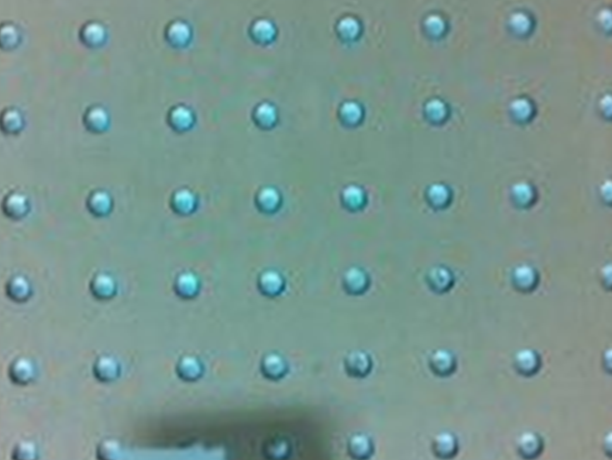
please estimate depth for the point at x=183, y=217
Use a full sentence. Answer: In camera coordinates, the point at x=183, y=217 has a depth of 31.4 centimetres.
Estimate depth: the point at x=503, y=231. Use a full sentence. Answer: The picture puts the point at x=503, y=231 at a depth of 31.5 centimetres.
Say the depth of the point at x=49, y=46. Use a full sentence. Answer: By my estimate, the point at x=49, y=46 is 31.0 centimetres from the camera.
